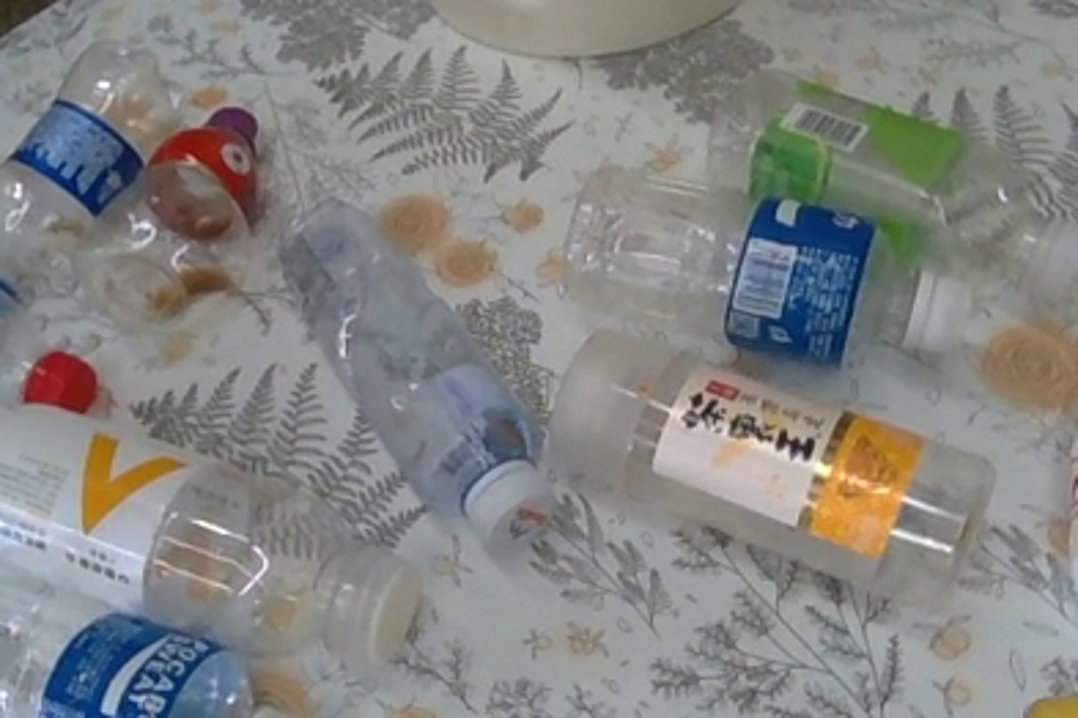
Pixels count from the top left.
Is the gripper opening of 10 cm too narrow to fit around the blue-labelled bottle seen at x=401, y=352? Yes or no?

No

In the wrist camera image, does the big bottle seen at x=237, y=557 need to be moved right or left to be at the red cap seen at x=61, y=379?

Left

Which way must the blue-labelled bottle seen at x=401, y=352 move to reach the red cap seen at x=61, y=379, left or right?

Left

Which way in the image, up or down, should the robot move the red cap seen at x=61, y=379 to put it at the big bottle seen at x=237, y=557?

Down

Answer up or down. In the frame, which way is the big bottle seen at x=237, y=557 from the blue-labelled bottle seen at x=401, y=352?

Down

